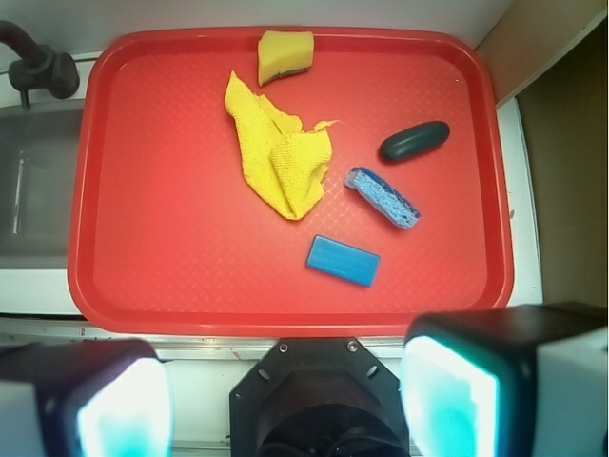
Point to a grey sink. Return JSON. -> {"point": [38, 190]}
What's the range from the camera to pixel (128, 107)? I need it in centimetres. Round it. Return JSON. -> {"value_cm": 31}
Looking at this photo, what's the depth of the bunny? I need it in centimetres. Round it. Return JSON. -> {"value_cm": null}
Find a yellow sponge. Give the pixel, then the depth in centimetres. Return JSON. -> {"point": [284, 55], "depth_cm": 30}
